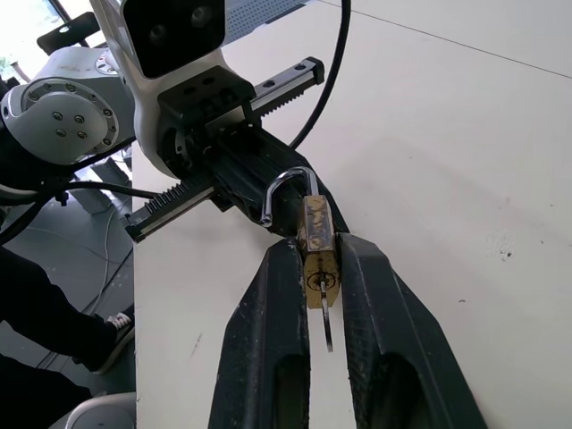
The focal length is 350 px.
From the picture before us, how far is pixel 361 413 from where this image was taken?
67 millimetres

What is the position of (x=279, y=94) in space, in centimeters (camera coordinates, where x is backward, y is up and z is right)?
(-17.8, 6.1, -0.1)

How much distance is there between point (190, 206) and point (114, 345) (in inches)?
43.00

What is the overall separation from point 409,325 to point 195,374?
7.20 inches

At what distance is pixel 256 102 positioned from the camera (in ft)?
0.560

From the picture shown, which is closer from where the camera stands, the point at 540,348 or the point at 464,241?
the point at 540,348

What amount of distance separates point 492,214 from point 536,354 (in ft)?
0.284

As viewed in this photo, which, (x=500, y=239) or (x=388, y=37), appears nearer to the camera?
(x=500, y=239)

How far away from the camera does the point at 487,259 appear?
0.647ft

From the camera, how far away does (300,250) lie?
95 millimetres

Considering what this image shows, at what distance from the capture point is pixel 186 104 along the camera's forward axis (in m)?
0.151

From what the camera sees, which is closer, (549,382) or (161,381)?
(549,382)

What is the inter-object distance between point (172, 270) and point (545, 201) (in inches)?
10.30

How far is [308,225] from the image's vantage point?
0.329 feet

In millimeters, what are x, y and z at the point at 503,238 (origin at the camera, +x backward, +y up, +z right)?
(-203, -13, 129)

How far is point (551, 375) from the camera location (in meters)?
0.153

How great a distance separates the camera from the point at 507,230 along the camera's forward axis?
8.10 inches

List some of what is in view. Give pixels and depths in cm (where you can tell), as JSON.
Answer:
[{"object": "brass padlock", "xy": [317, 235], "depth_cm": 9.8}, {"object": "key", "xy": [327, 332]}]
